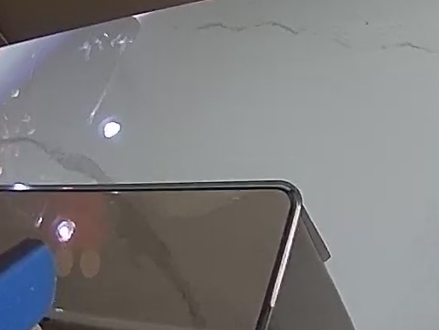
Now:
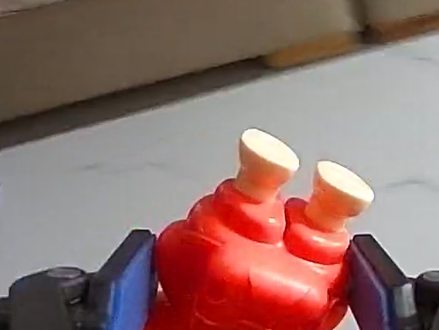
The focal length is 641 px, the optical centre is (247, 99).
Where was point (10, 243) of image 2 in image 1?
[131, 80]
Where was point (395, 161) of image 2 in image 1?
out of view
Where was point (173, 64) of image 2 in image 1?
out of view
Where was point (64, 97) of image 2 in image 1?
hidden
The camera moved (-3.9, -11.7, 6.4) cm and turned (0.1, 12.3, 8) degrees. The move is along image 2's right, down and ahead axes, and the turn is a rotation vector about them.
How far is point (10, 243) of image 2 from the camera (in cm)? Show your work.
In image 1: (131, 80)
Lens distortion: too large to triangulate
Depth by eye ≈ 51.9 cm
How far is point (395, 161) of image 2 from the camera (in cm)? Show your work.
In image 1: out of view, so can't triangulate
Depth by eye ≈ 44.5 cm
